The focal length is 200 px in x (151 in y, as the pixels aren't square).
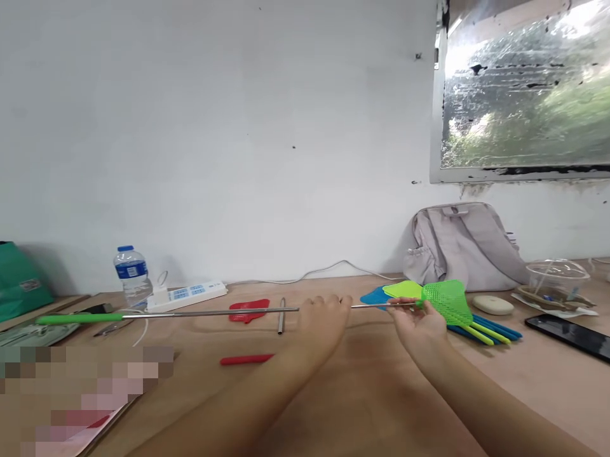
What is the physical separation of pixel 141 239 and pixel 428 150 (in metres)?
1.072

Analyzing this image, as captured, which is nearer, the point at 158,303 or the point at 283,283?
the point at 158,303

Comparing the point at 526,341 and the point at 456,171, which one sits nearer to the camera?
the point at 526,341

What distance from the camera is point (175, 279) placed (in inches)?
29.98

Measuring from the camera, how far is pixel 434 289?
363 mm

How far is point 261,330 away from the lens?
463 mm

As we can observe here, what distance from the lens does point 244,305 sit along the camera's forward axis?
58.3cm

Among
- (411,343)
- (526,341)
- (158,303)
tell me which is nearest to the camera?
(411,343)

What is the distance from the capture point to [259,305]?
0.575 metres

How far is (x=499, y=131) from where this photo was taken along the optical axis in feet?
22.573

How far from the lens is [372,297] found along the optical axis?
0.559 metres

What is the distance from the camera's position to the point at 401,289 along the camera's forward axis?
0.572m

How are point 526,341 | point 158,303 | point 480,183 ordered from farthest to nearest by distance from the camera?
1. point 480,183
2. point 158,303
3. point 526,341

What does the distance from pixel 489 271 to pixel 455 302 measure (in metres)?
0.335

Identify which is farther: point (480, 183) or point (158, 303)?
point (480, 183)

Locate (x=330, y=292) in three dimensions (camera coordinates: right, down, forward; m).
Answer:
(0.081, 0.262, 0.614)

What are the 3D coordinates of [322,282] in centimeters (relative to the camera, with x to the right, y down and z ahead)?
(6.4, 25.2, 70.4)

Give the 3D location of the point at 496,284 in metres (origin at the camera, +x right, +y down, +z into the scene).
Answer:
(0.557, 0.215, 0.543)

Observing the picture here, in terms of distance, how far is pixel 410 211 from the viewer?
2.293 feet

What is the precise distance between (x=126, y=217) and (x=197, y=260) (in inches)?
11.57

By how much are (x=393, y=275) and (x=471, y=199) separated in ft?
1.585

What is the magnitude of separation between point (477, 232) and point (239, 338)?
763 millimetres

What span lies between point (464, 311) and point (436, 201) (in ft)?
1.692
